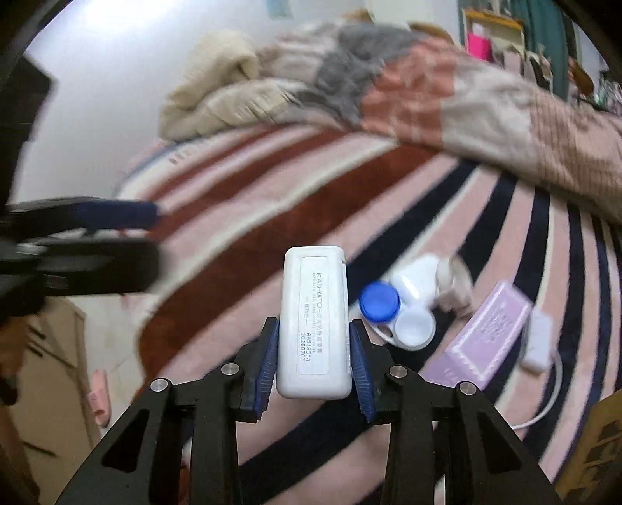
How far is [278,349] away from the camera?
0.103 metres

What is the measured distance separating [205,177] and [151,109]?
58.47 inches

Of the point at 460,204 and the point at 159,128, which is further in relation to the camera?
the point at 159,128

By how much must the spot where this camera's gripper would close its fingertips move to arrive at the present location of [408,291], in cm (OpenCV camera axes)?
(7.2, -1.7, 3.7)

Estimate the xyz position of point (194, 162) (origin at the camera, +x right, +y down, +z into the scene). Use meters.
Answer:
(-0.236, -0.210, 0.416)

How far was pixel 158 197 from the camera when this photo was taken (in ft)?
1.145

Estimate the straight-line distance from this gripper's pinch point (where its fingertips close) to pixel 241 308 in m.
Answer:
0.081

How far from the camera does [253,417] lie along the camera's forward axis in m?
0.062

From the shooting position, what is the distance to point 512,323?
0.117 m

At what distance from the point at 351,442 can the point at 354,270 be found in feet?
0.437

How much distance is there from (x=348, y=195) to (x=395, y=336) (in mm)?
170

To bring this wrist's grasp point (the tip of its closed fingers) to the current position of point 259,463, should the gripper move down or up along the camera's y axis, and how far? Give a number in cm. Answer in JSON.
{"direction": "down", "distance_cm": 9.1}

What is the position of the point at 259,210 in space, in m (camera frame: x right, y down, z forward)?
(-0.059, -0.062, 0.267)

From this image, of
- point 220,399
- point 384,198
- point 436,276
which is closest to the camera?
point 220,399

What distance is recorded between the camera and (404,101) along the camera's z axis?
1.049 ft

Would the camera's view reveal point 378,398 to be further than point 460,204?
No

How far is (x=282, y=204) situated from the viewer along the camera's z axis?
26.8 centimetres

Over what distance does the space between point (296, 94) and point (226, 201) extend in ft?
1.174

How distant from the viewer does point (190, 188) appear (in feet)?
1.115

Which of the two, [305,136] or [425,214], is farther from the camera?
[305,136]

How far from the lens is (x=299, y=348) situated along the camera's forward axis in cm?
10.1

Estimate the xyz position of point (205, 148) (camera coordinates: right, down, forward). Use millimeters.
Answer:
(-235, -261, 457)

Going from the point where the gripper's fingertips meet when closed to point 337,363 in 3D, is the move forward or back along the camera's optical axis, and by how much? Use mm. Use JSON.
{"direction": "back", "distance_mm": 33}

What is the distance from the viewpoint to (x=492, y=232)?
7.93 inches

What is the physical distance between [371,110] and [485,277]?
354mm

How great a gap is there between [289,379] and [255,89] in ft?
1.939

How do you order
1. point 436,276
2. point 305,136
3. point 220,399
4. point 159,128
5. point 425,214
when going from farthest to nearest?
point 159,128 → point 305,136 → point 425,214 → point 436,276 → point 220,399
